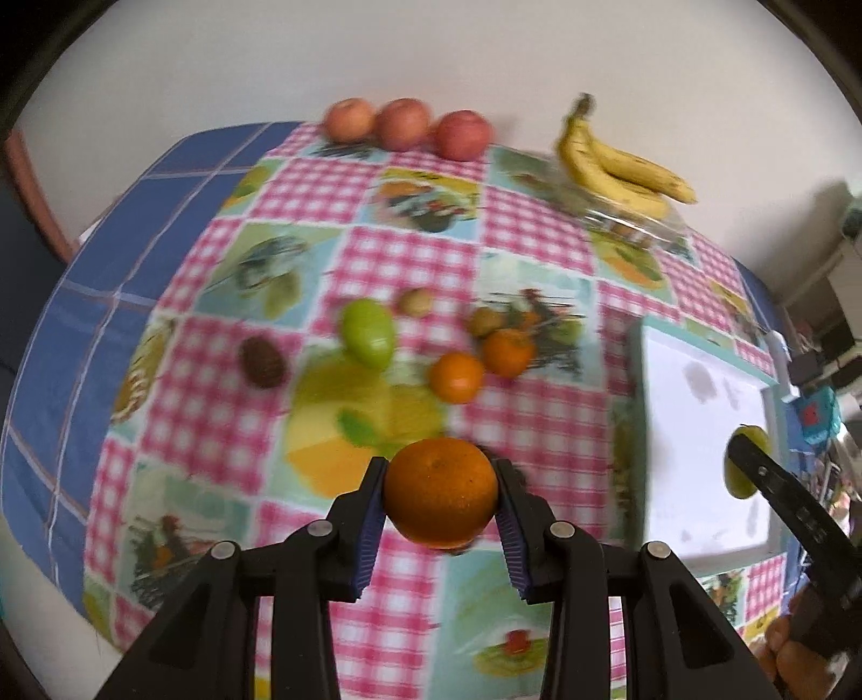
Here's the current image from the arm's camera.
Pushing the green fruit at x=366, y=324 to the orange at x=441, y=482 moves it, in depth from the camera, closer
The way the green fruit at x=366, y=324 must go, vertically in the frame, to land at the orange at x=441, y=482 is down.
